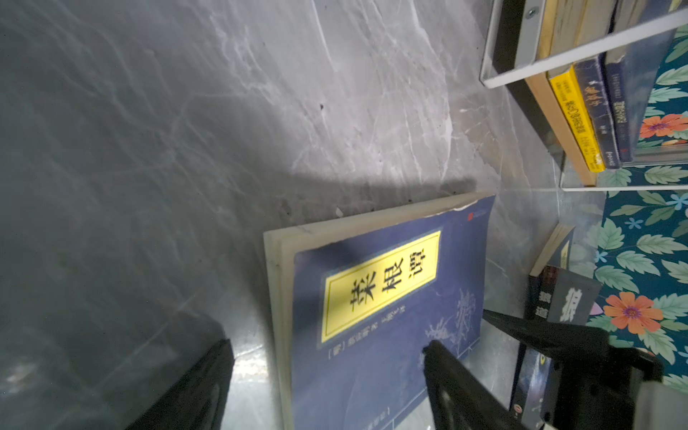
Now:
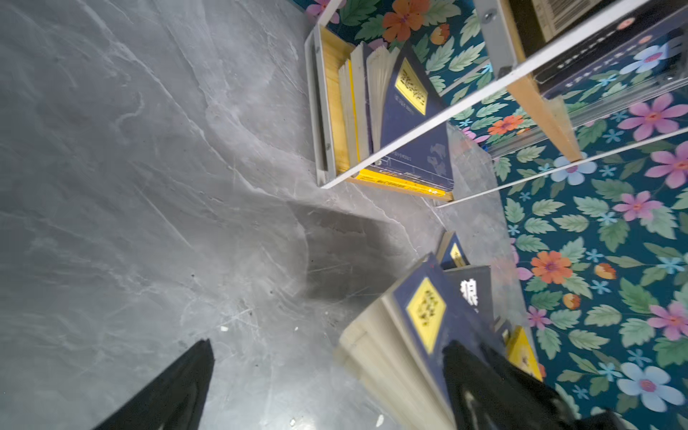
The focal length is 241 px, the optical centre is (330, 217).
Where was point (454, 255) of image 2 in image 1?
[563, 253]
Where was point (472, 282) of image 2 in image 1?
[579, 293]
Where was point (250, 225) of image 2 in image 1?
[402, 80]
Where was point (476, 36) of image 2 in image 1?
out of view
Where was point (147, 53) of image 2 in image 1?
out of view
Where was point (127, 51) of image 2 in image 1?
out of view
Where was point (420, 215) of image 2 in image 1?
[545, 189]
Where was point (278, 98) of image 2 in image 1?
out of view
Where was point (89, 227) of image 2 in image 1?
out of view
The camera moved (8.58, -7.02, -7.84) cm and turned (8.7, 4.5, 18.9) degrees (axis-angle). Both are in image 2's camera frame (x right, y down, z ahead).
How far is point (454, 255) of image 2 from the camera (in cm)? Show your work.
Match in image 1: (563, 253)
Lens distortion: small
Without the rotation = (563, 253) rotated by (-8.7, -4.5, -18.9) degrees = (536, 216)
Shift in x = 536 − 454 = 82 px
Pixels from centre = 536 − 330 = 206 px
Depth = (focal length × move right − pixels from centre × move ahead) ÷ shift = (241 × 8.58 − 206 × (-7.84)) ÷ 82 = (2067.78 − (-1615.04)) ÷ 82 = 3682.82 ÷ 82 = 44.9 cm
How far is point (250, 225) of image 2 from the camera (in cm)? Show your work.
Match in image 1: (402, 80)
Lens distortion: small, but non-square pixels can throw off triangulation
Estimated depth ≈ 23.5 cm
